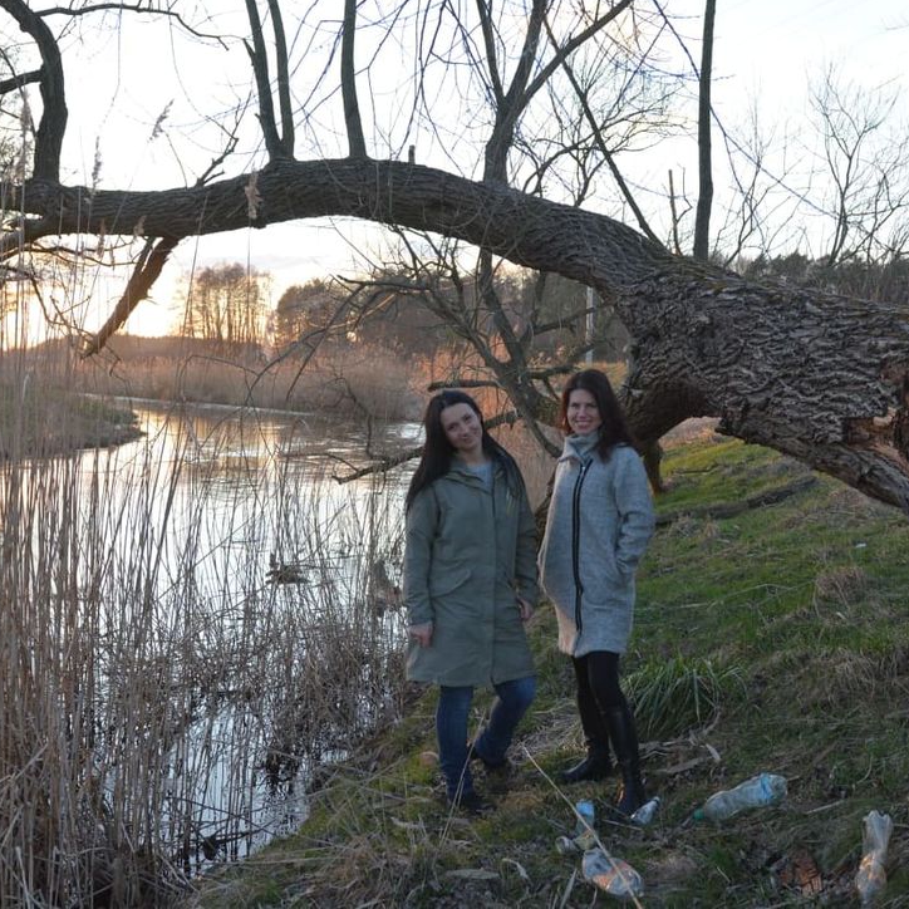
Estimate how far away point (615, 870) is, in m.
2.97
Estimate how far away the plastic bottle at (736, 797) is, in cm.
331.4
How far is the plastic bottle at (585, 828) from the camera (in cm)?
336.1
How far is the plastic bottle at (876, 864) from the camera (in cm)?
270.5
